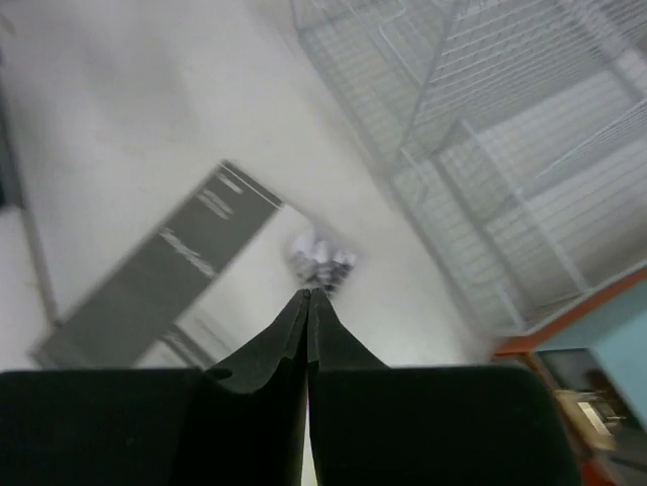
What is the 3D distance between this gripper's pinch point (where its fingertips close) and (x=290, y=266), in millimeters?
217

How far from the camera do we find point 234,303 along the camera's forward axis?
0.365 meters

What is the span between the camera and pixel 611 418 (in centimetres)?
23.0

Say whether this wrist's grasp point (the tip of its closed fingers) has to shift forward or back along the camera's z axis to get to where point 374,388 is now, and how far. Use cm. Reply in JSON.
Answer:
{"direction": "back", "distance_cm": 11.6}

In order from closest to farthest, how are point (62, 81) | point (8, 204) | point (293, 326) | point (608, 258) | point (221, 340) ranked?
point (293, 326)
point (221, 340)
point (608, 258)
point (8, 204)
point (62, 81)

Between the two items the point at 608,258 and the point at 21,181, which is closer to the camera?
the point at 608,258

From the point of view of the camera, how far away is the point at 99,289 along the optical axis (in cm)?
38.3

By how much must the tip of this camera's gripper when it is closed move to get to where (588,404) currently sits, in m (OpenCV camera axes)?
(0.163, 0.076, 0.087)

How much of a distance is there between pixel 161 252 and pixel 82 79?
0.809 feet

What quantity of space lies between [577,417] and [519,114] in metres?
0.312

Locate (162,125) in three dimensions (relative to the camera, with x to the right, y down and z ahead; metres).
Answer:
(-0.180, -0.133, 0.439)

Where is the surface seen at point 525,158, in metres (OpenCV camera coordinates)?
(0.208, -0.091, 0.413)

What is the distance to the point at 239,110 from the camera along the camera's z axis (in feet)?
1.444

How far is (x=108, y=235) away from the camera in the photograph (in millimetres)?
401

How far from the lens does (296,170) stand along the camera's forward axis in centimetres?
41.7

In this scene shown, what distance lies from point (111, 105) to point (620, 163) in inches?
21.81

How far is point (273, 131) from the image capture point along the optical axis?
43.1 cm

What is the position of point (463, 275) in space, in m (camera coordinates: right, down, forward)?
(0.131, 0.028, 0.378)

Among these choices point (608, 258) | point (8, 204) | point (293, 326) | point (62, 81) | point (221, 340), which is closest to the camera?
point (293, 326)

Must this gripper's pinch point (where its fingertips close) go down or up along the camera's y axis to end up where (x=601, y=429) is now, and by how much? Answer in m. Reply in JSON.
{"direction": "down", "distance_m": 0.089}

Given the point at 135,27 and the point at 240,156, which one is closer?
the point at 240,156

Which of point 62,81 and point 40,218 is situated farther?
point 62,81

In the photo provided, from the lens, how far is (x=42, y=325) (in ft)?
1.235

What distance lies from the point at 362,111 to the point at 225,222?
0.621 feet

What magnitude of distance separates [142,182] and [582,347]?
1.348 ft

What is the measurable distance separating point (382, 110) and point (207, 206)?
0.696 feet

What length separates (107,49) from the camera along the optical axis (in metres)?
0.472
